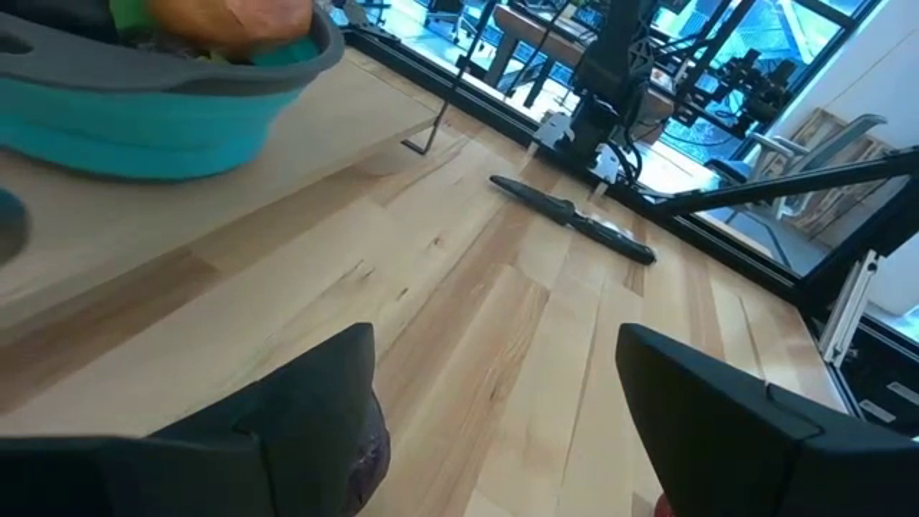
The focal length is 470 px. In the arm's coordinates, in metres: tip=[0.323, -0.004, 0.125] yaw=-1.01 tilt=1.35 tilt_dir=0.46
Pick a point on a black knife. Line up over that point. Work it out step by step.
Black knife: at (553, 207)
Spot straight below the gripper: below the image
Gap right in the image ≈ 0.141 m
Gap up in the image ≈ 0.375 m
Image right, in the arm's axes = (cos(yaw), sin(yaw)) = (cos(-1.01), sin(-1.01)) = (0.532, -0.847)
Image up, in the arm's axes = (-sin(yaw), cos(yaw)) = (0.847, 0.532)
Move = gap right · image right + gap up · image up = 0.141 · (0.532, -0.847) + 0.375 · (0.847, 0.532) = (0.393, 0.080) m
Goal = tip + move = (0.323, -0.004) + (0.393, 0.080) = (0.716, 0.076) m
Distance to move = √(0.393² + 0.080²) = 0.401 m
Lined up before the move (within 0.02 m)? 0.401 ≥ 0.02, so no
